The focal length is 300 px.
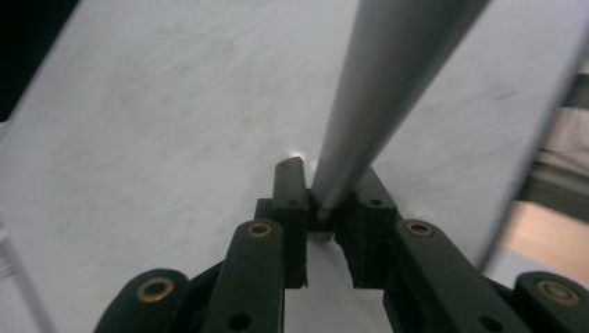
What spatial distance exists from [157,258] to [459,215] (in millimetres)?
141

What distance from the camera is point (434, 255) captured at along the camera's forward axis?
6.1 cm

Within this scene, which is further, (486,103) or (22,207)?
(22,207)

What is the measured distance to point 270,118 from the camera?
149 millimetres

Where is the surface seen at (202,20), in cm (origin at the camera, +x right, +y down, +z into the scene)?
(-6.1, -9.7, 19.9)

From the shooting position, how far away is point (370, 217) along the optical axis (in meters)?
0.074

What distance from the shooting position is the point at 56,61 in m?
0.287

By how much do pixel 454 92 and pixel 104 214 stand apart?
202 millimetres

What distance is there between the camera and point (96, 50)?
256mm

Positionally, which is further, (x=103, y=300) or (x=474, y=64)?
(x=103, y=300)

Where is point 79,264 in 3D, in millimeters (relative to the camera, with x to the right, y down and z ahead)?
(-132, 60, 184)

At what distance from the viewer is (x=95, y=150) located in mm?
213

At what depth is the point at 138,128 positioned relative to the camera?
196mm

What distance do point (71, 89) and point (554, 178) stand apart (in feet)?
4.863

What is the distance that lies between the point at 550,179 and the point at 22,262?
149.5 centimetres

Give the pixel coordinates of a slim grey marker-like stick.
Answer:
(388, 83)

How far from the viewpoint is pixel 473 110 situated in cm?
10.8

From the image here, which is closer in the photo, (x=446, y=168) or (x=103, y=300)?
(x=446, y=168)
